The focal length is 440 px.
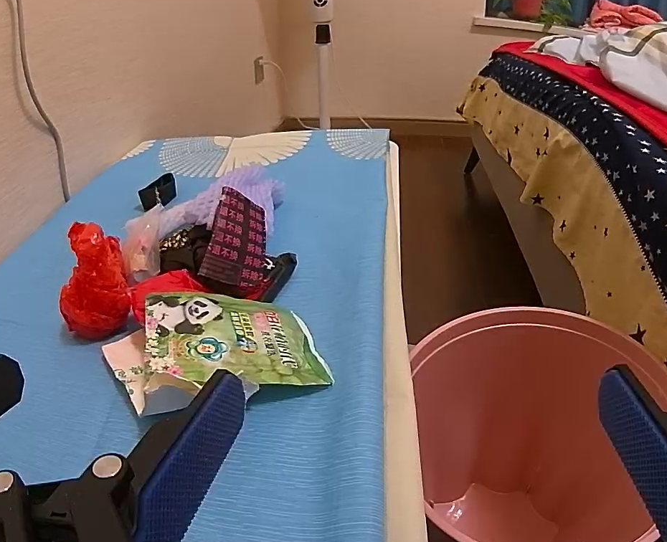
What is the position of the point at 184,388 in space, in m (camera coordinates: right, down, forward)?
(-0.084, 0.064, 0.227)

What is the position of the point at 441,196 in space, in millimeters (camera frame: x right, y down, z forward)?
(323, -227, 1293)

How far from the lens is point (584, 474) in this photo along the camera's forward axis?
38.5 cm

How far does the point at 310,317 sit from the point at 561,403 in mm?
273

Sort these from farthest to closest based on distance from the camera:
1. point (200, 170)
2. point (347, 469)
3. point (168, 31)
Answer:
point (168, 31) > point (200, 170) > point (347, 469)

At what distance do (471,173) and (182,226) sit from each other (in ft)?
3.767

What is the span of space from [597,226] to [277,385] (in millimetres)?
389

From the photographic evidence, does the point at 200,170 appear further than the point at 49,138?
Yes

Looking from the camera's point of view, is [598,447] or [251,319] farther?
[598,447]

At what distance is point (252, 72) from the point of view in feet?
4.315

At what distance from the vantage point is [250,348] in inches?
11.16

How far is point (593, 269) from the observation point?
0.441 metres

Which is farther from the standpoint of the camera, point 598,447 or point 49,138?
point 49,138

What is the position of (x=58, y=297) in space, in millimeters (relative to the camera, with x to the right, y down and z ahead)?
(-281, 29, 382)

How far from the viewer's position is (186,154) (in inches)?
26.71

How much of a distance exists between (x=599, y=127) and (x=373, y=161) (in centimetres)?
30.0

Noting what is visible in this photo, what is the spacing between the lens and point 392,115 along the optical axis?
1.655 meters

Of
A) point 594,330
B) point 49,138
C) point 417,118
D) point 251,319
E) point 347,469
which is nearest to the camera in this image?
point 347,469

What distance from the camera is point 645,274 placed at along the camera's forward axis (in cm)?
32.8

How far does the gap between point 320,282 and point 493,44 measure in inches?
59.37

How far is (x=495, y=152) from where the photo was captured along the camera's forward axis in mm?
949

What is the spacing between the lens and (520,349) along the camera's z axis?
389 mm

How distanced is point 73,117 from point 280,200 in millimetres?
364
